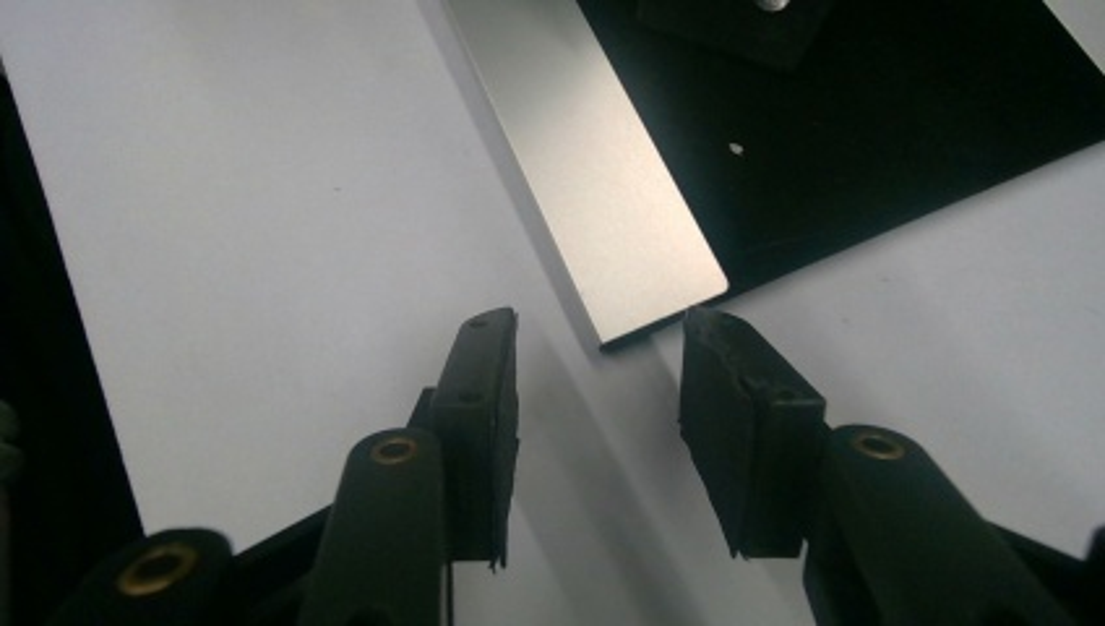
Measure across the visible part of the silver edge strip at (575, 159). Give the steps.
Real span ≈ 3.1 cm
Edges: (526, 182), (644, 128)
Apparent span = √((644 - 526)² + (182 - 128)²) = 130 px
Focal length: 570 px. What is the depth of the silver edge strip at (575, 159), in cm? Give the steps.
Distance = focal length × real span / apparent span = 570 × 3.1 / 130 = 13.6 cm
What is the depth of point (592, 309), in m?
0.12
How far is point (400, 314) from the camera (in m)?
0.12
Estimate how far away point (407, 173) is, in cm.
13.0
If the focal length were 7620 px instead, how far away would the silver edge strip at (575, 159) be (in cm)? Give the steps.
Distance = focal length × real span / apparent span = 7620 × 3.1 / 130 = 181.7 cm
